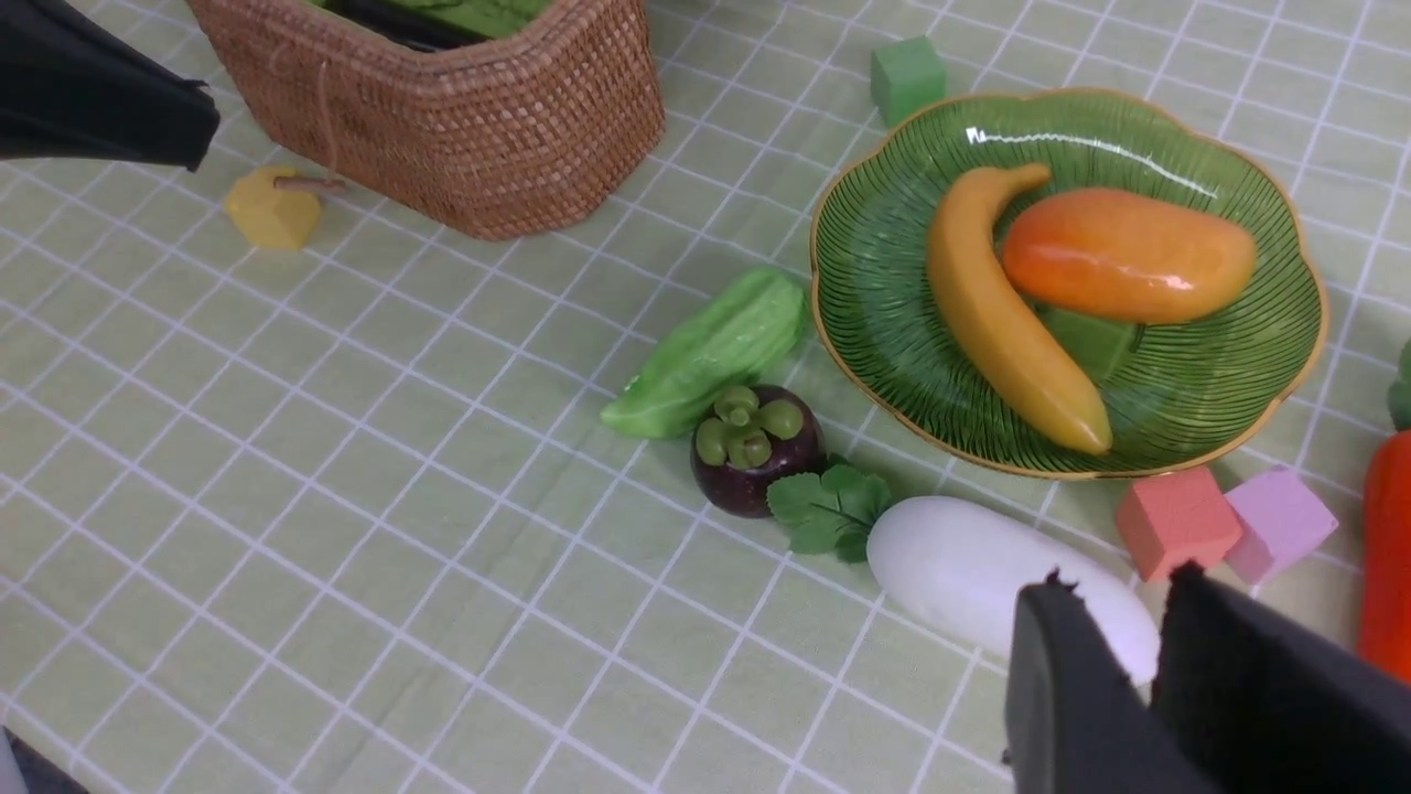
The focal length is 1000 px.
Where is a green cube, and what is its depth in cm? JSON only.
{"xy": [908, 67], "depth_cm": 60.1}
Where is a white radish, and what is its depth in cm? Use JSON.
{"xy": [957, 555], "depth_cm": 42.2}
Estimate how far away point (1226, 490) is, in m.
0.476
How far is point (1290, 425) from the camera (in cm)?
49.2
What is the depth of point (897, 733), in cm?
43.2
